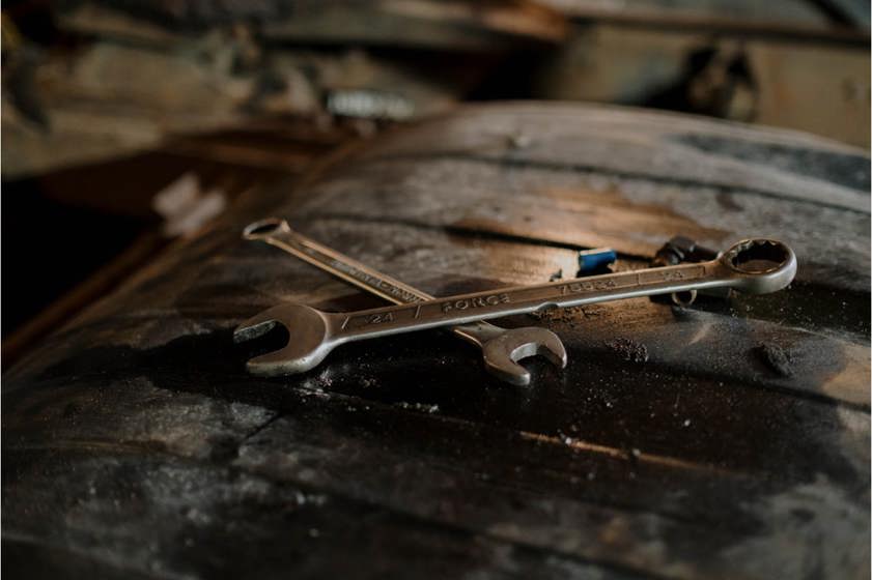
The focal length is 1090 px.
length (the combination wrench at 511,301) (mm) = 273
